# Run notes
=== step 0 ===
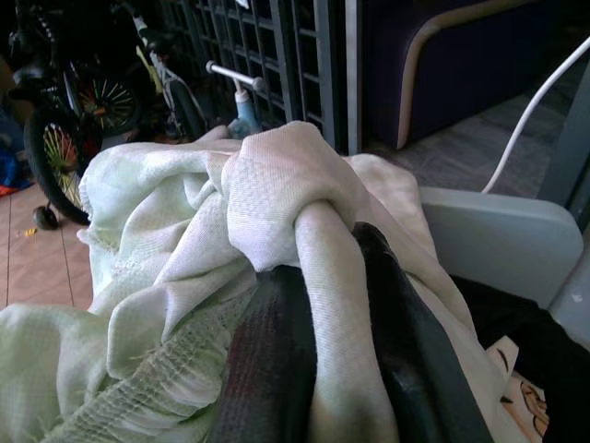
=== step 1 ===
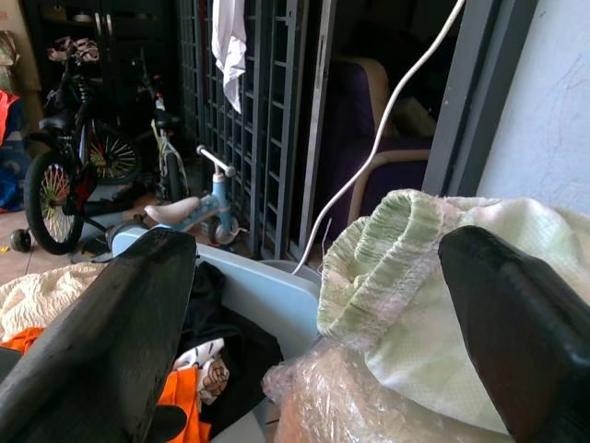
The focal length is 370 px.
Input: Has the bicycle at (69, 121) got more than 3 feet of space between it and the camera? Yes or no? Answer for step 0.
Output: yes
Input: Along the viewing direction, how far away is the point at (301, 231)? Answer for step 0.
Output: 0.2 feet
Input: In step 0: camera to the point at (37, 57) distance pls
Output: 4.2 feet
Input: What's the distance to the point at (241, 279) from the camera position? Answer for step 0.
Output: 0.3 feet
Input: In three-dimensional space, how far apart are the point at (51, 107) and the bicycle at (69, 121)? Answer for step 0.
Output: 0.2 feet
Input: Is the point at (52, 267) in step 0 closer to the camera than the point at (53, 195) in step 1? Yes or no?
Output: yes
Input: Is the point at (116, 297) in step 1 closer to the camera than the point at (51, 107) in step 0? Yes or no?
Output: yes
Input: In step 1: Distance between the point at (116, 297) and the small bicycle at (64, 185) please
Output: 5.8 feet
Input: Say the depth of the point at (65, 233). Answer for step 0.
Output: 4.3 feet
